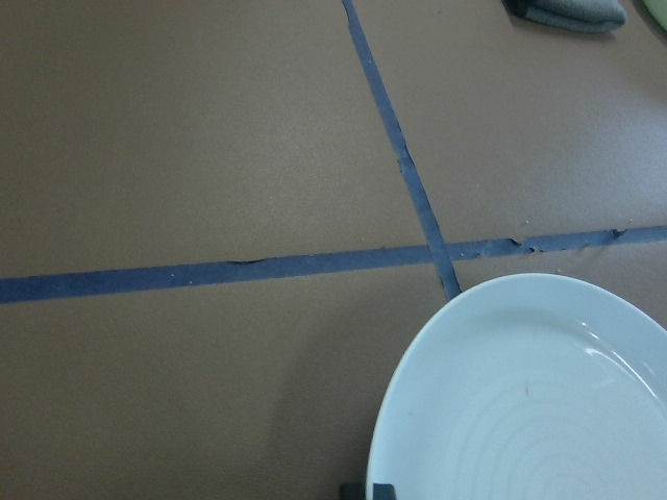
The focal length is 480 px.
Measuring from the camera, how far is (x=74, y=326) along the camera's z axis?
0.175 meters

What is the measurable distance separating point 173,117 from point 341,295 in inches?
4.58

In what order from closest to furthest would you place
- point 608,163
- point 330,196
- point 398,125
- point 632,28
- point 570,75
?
point 330,196 → point 398,125 → point 608,163 → point 570,75 → point 632,28

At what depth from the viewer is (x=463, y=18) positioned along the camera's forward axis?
1.134ft

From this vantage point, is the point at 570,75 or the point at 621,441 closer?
the point at 621,441

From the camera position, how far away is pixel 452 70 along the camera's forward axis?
0.314 meters

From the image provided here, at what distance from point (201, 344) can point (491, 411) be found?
4.75 inches

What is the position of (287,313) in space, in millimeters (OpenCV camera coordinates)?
(-20, 25, 204)

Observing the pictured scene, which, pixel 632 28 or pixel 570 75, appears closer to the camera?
pixel 570 75

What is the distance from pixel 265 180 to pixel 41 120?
0.099 metres

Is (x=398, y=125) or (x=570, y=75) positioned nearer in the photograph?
(x=398, y=125)

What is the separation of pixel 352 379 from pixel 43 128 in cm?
16.9

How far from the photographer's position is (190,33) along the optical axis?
0.258m

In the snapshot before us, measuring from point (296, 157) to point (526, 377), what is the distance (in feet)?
0.485

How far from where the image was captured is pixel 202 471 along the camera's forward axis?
16.8 cm

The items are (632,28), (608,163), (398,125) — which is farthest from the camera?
(632,28)

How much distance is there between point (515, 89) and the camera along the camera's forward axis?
326 mm

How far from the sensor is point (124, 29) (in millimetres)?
246

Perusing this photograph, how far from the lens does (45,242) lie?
0.185 metres

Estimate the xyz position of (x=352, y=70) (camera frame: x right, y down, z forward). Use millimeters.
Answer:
(11, -107, 285)

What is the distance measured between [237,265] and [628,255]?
229 millimetres

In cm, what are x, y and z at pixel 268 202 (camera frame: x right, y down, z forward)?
(-3.1, -2.3, 22.6)

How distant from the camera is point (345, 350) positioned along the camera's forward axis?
205mm
